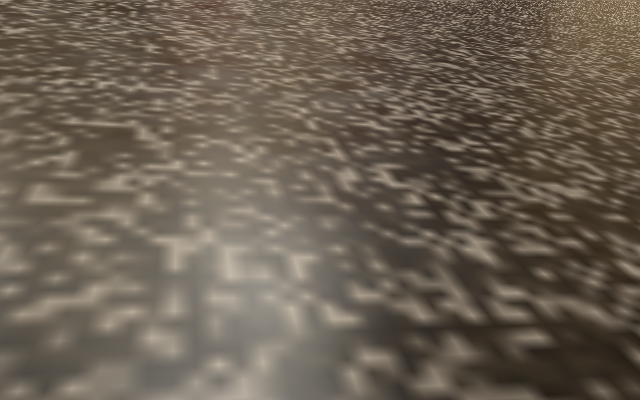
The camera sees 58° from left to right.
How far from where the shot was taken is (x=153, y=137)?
1.084 ft

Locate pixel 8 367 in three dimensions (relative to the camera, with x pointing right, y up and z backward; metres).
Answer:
(-0.087, -0.047, -0.162)

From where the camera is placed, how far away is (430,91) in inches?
20.23

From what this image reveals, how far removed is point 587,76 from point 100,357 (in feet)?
2.175

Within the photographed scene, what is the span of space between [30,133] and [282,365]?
217 mm

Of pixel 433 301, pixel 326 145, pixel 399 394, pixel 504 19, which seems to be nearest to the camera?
pixel 399 394

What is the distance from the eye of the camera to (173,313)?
0.192 m

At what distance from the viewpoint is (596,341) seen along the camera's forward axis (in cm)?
20.8

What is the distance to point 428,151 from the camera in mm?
369

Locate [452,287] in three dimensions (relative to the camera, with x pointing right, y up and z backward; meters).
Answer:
(0.052, -0.035, -0.228)

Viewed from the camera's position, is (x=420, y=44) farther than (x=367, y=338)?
Yes

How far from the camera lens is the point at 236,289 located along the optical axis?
20.9 cm

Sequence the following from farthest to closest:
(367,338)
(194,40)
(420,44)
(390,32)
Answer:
(390,32), (420,44), (194,40), (367,338)

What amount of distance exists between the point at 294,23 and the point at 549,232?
0.545m

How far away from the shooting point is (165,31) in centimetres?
59.9

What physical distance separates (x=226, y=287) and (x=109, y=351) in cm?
4.9

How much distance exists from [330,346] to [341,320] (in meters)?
0.015

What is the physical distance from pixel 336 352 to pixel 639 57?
88.4 centimetres

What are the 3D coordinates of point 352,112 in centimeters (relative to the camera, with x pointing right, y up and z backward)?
(2.4, 6.4, -42.5)

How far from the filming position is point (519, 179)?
345 mm

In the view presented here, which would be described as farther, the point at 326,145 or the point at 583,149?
the point at 583,149

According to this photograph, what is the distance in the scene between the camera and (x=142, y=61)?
1.571 feet
